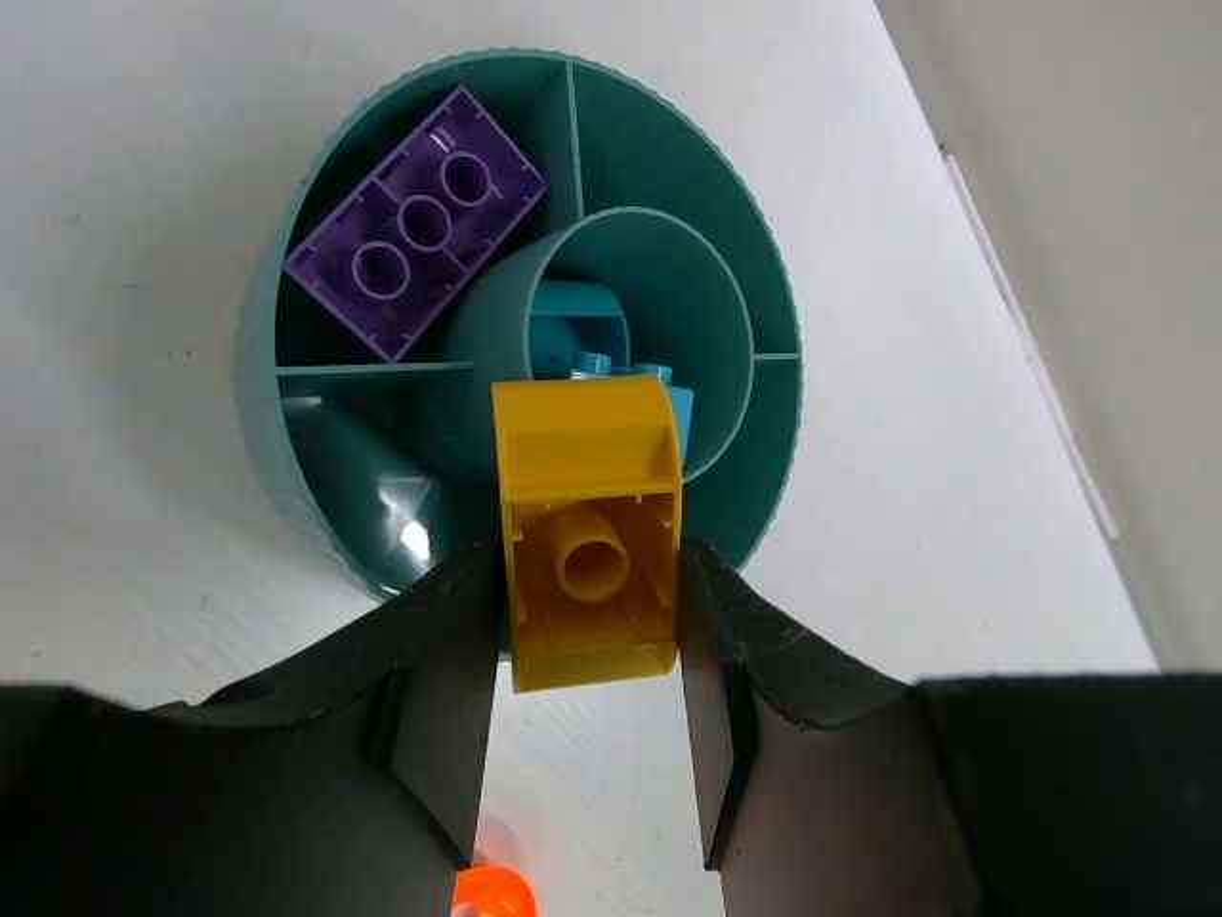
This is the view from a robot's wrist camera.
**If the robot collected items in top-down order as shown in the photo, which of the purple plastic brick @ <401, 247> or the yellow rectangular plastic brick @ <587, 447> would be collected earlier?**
the purple plastic brick

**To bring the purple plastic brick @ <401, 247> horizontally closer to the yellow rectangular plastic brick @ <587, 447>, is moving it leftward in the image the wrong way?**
yes

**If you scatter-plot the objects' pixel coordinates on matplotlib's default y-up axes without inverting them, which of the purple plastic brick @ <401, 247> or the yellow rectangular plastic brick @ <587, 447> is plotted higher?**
the yellow rectangular plastic brick

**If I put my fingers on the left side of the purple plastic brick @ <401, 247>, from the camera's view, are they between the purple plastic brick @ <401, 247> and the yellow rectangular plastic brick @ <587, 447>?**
no

